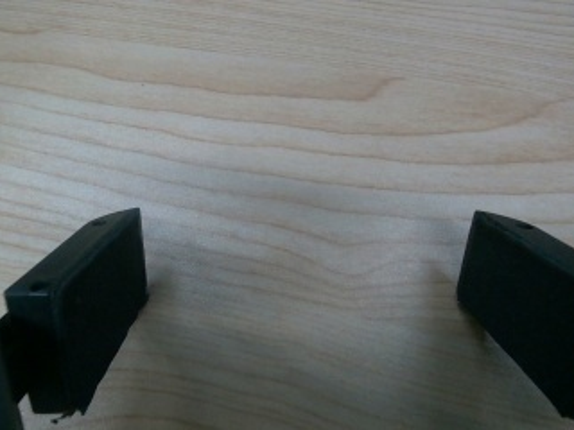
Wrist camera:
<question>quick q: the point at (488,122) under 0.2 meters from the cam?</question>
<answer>yep</answer>
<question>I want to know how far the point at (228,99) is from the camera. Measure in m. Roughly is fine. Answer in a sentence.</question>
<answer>The distance from the camera to the point at (228,99) is 0.13 meters.</answer>
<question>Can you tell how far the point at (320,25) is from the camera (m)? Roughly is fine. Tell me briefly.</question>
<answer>The depth of the point at (320,25) is 0.15 meters.</answer>
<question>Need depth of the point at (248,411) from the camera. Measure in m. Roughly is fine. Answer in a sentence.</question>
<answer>The point at (248,411) appears at a camera distance of 0.09 meters.</answer>
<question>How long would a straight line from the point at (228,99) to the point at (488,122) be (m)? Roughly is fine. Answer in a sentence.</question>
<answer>Between the point at (228,99) and the point at (488,122), the distance is 0.09 meters.</answer>
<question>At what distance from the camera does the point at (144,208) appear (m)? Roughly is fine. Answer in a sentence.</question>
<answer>The point at (144,208) appears at a camera distance of 0.11 meters.</answer>
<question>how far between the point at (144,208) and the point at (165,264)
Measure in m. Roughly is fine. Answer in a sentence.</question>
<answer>In the real scene, the point at (144,208) and the point at (165,264) are separated by 0.02 meters, point to point.</answer>
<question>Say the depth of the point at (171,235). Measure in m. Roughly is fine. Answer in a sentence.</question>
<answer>The z-distance from the camera to the point at (171,235) is 0.11 meters.</answer>
